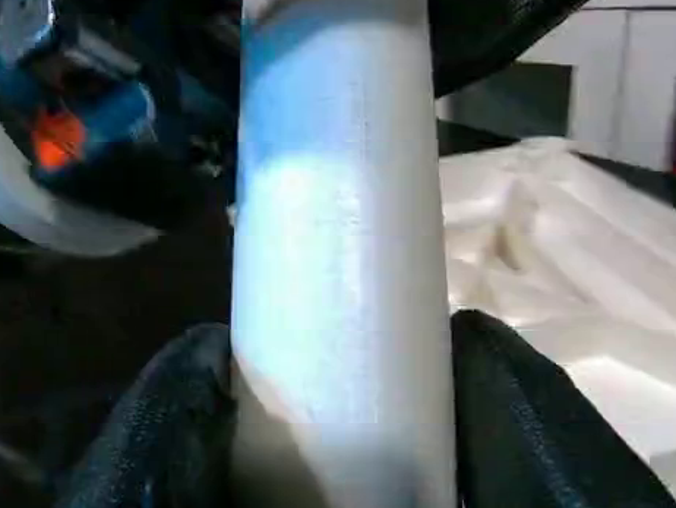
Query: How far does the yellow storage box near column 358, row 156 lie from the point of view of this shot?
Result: No yellow storage box in view, so I can't say.
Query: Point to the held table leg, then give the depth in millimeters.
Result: column 335, row 299, 89 mm
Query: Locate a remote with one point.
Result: The camera can't see the remote from here.
